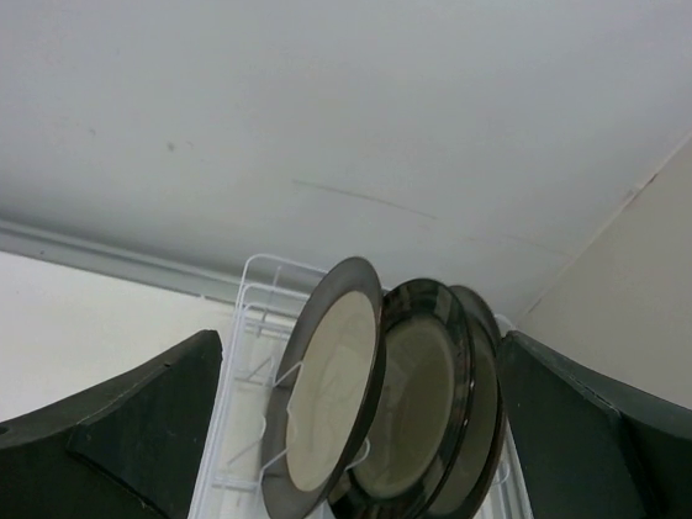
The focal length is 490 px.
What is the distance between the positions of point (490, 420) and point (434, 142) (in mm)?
289

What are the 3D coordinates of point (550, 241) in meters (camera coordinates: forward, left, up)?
(0.589, -0.253, 0.023)

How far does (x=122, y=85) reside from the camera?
463mm

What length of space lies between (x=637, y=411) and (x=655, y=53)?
467 mm

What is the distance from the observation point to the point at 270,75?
454mm

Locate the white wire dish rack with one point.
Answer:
(241,365)

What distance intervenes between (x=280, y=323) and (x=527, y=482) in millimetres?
470

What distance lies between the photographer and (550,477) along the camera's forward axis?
0.342 feet

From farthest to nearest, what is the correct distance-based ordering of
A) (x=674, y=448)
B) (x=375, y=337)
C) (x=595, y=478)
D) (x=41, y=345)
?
(x=41, y=345)
(x=375, y=337)
(x=595, y=478)
(x=674, y=448)

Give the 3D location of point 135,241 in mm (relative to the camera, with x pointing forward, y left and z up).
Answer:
(591, 252, 22)

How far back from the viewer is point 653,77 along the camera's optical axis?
1.450 ft

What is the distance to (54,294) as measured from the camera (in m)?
0.505

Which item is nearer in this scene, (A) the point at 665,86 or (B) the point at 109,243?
(A) the point at 665,86

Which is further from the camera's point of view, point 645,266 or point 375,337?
point 645,266

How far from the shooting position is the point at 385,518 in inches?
13.96

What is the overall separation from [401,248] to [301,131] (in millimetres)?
195

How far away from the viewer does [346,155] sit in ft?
1.679

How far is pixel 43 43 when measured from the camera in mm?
438
